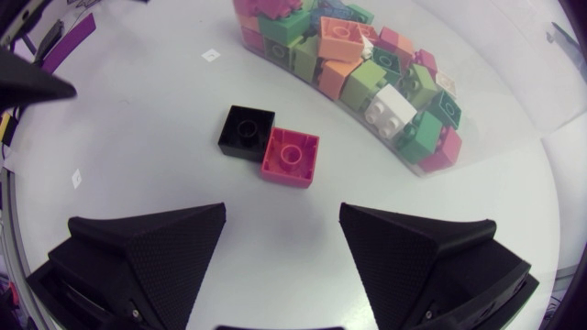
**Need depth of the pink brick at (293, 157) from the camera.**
0.138 metres

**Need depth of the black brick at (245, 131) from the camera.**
0.143 metres

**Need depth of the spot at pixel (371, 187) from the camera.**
0.147 metres

